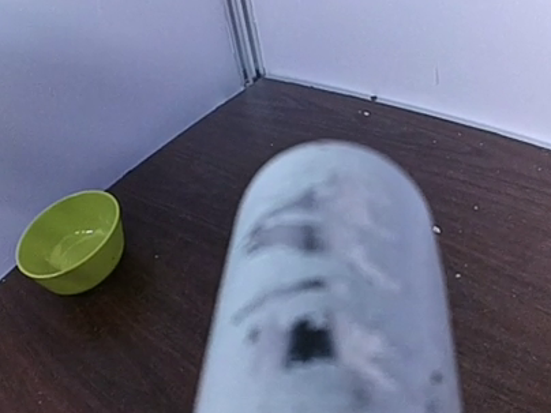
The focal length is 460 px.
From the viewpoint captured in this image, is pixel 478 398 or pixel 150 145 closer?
pixel 478 398

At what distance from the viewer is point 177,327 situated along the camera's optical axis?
364mm

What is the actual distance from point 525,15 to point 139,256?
460 mm

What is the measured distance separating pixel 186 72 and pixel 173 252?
31.2 cm

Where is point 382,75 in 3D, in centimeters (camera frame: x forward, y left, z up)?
(57.8, -13.7, 17.2)

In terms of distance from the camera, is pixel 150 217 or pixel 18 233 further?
pixel 18 233

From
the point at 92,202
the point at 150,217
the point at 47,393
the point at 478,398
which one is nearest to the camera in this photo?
the point at 478,398

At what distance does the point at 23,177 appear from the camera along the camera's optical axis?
1.658 feet

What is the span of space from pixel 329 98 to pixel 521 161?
0.871 feet

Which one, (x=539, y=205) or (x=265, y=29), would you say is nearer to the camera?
(x=539, y=205)

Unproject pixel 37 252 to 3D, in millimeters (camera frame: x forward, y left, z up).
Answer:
(420, 238, -44)

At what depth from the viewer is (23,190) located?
50.9 centimetres

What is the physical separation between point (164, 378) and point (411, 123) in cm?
38.5

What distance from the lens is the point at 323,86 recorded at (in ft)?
2.124

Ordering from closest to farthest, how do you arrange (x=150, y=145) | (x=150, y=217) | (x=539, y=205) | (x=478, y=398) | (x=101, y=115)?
1. (x=478, y=398)
2. (x=539, y=205)
3. (x=150, y=217)
4. (x=101, y=115)
5. (x=150, y=145)

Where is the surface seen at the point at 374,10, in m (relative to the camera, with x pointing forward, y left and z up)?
(0.526, -0.115, 0.243)

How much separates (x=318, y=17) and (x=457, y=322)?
0.446 meters

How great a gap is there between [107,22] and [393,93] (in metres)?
0.381

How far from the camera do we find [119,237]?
0.409 metres

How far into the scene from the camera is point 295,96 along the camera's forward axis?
0.623 m

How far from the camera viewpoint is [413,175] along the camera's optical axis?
1.472 ft

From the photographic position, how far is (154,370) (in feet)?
1.103

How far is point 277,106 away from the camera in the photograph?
60.7cm
